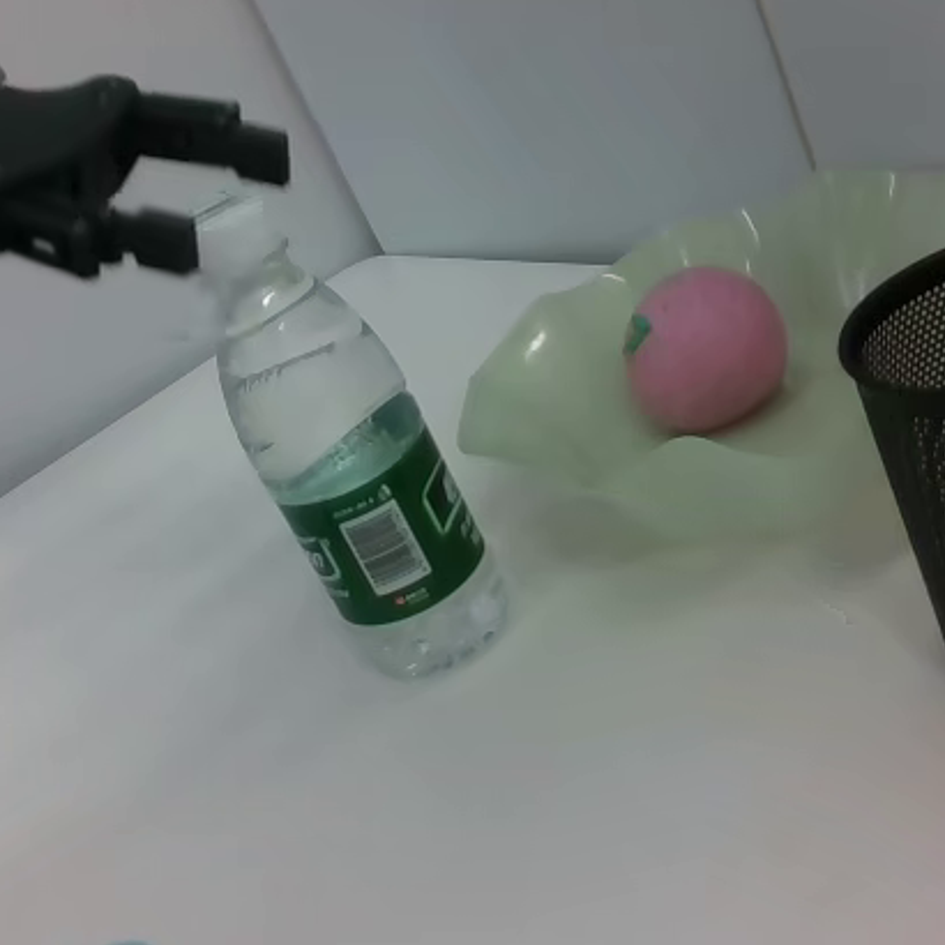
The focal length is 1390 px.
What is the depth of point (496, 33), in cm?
73.9
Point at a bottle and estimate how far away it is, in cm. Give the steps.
Pixel: (342, 450)
Opposite edges: (220, 205), (449, 664)
Apparent span = sqrt((449 - 220)^2 + (664 - 205)^2) = 513 px
Physical span: about 17.8 cm
Depth = focal length * physical span / apparent span = 1390 * 17.8 / 513 = 48.2 cm
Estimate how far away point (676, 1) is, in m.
0.627
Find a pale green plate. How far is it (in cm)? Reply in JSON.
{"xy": [545, 406], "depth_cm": 57.8}
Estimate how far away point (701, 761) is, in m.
0.403
